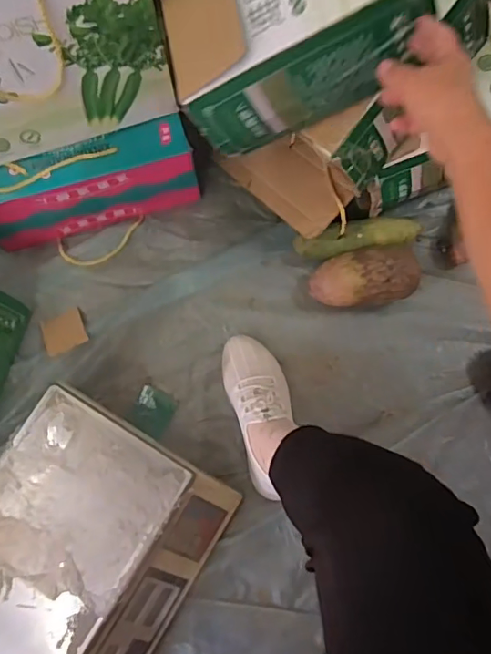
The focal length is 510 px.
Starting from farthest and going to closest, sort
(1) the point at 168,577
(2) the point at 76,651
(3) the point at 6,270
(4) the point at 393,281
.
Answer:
(3) the point at 6,270 → (4) the point at 393,281 → (1) the point at 168,577 → (2) the point at 76,651

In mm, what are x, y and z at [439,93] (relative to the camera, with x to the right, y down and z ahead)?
(152, -183, 396)

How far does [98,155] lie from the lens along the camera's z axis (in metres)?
0.737

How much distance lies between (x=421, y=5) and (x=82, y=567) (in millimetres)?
735

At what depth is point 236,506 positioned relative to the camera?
73.6 centimetres

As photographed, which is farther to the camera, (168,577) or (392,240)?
(392,240)

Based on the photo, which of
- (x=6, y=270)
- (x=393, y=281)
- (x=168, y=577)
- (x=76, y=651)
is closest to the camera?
(x=76, y=651)

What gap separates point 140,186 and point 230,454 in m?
0.430

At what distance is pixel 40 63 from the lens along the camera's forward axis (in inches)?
23.54

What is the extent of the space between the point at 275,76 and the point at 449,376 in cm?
49.5

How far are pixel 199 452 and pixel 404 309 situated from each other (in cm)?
39.4

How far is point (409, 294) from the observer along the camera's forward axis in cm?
79.0

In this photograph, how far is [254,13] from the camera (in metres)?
0.524

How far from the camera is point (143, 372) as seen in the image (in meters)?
0.795

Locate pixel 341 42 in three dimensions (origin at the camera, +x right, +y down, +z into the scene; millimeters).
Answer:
(96, -286, 508)

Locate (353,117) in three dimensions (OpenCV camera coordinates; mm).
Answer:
(129, -250, 603)

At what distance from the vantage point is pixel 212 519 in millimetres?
715

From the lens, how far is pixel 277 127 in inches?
23.74

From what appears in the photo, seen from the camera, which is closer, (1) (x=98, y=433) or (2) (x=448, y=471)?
(1) (x=98, y=433)

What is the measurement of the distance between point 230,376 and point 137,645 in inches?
14.86

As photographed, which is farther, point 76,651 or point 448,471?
point 448,471

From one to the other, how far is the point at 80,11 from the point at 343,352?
57.1 centimetres

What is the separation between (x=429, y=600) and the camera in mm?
341
